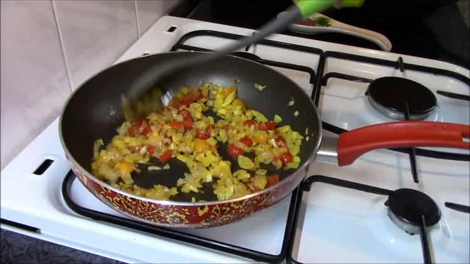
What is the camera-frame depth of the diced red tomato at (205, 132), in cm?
66.9
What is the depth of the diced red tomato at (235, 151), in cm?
65.2
